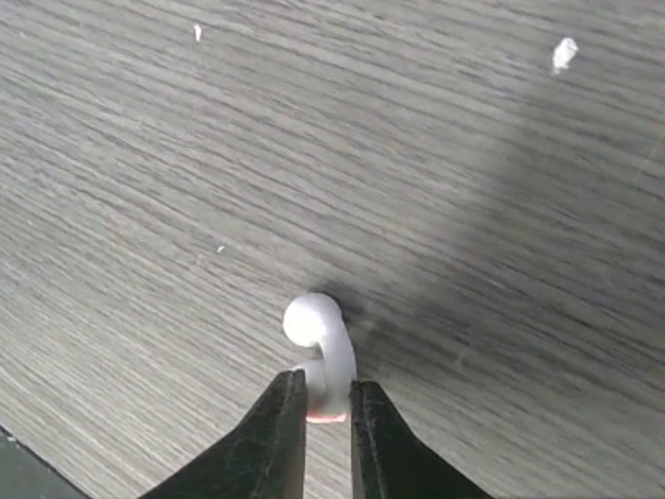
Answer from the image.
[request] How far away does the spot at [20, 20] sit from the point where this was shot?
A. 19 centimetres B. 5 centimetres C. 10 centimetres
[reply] A.
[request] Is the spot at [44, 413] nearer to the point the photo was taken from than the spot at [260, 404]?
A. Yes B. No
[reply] B.
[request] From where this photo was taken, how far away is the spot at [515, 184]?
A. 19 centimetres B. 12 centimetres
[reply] B.
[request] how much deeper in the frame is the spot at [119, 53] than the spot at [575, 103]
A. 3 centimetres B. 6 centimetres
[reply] B.
